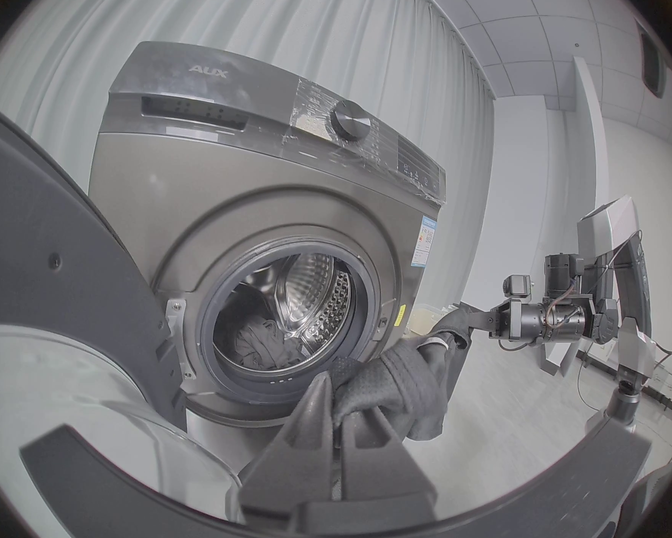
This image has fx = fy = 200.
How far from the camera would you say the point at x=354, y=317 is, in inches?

That's 17.4in.

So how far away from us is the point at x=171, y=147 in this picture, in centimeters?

Roughly 14.5cm from the viewpoint.

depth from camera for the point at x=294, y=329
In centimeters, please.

I'd estimate 65.8cm.

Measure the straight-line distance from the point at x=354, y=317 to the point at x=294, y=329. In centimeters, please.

That's roughly 30.1cm.

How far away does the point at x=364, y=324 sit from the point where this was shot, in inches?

That's 15.8in.

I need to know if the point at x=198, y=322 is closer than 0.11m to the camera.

Nope.

